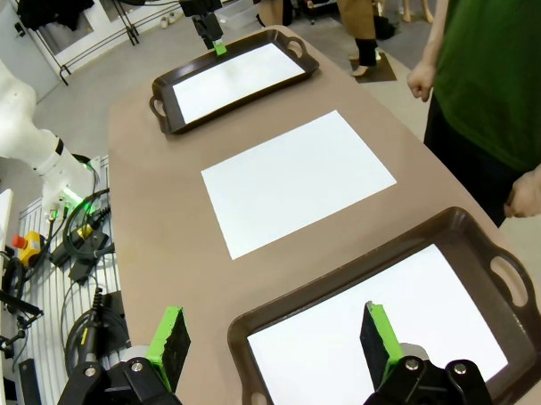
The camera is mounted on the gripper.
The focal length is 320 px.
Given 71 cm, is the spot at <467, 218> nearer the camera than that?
Yes.

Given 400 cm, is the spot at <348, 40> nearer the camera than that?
Yes.

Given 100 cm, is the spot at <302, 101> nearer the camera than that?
Yes.

